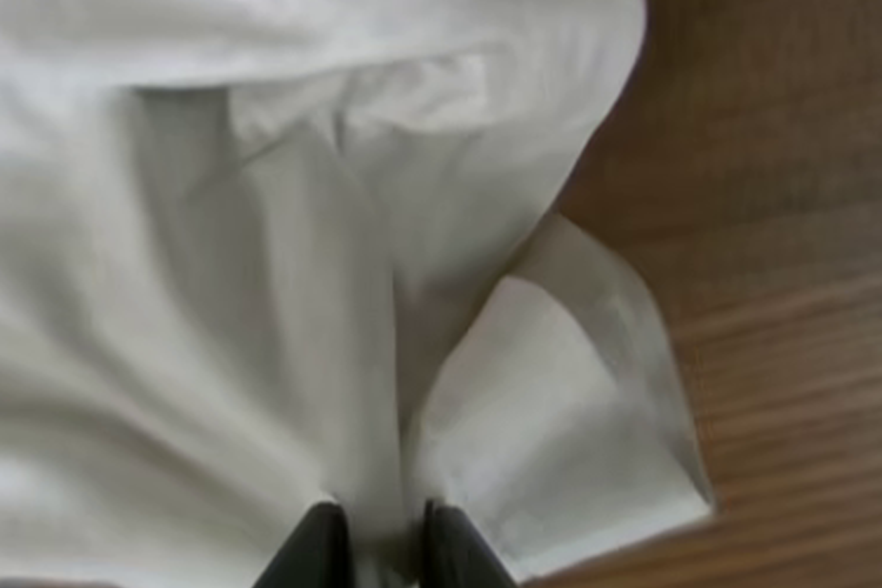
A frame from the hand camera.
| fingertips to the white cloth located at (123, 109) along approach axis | 0.121 meters |
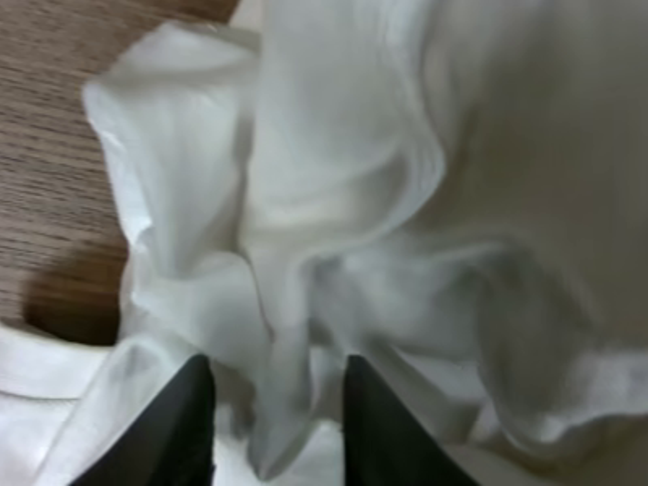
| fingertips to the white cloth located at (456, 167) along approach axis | 0.017 meters |
